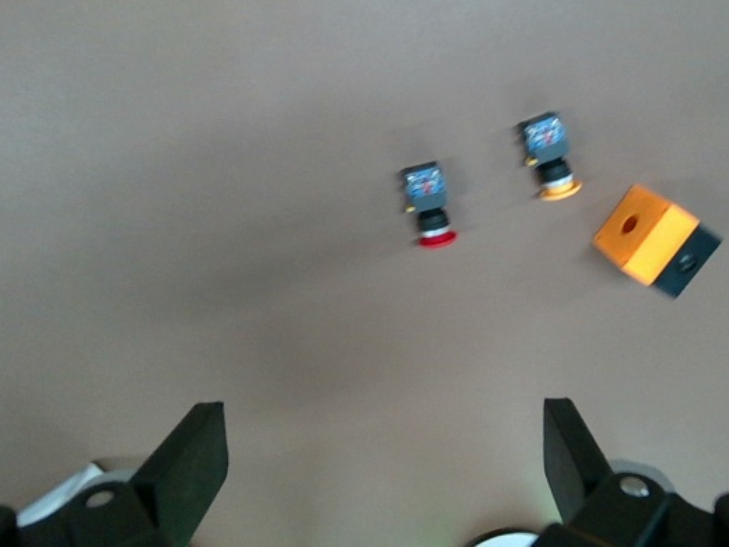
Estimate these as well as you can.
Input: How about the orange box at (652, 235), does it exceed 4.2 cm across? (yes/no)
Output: yes
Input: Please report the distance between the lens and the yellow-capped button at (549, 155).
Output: 50 cm
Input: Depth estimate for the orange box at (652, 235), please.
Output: 48 cm
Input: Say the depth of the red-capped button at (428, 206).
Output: 50 cm
